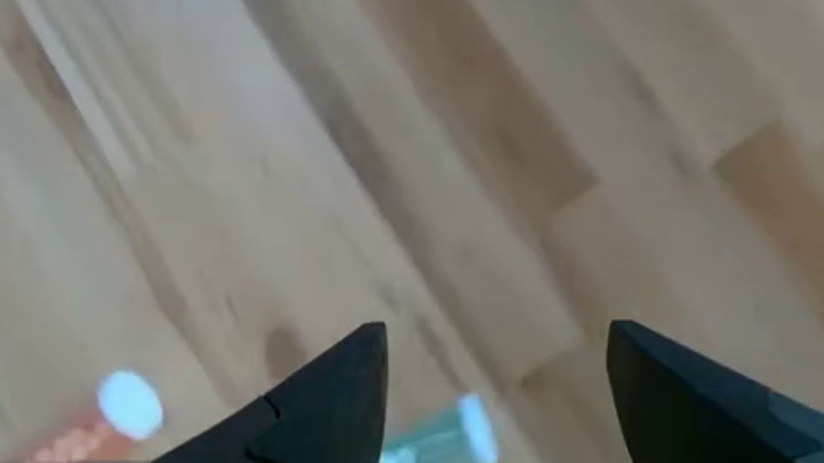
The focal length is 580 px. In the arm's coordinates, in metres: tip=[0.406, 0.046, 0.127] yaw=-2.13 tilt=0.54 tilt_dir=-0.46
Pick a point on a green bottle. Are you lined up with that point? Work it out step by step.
Green bottle: pixel (436, 442)
Where the gripper would land: (494, 348)
Error right in the image ≈ -0.023 m
Error up in the image ≈ -0.038 m
Image right, in the arm's axes = (cos(yaw), sin(yaw)) = (cos(-2.13), sin(-2.13)) = (-0.531, -0.848)
Image up, in the arm's axes = (-sin(yaw), cos(yaw)) = (0.848, -0.531)
Move = error right · image right + error up · image up = -0.023 · (-0.531, -0.848) + (-0.038) · (0.848, -0.531) = (-0.020, 0.040) m
Goal = tip + move = (0.406, 0.046) + (-0.020, 0.040) = (0.386, 0.086) m
Length of the move = √((-0.020)² + 0.040²) = 0.045 m
Lined up (within 0.02 m)? 0.045 ≥ 0.02, so no
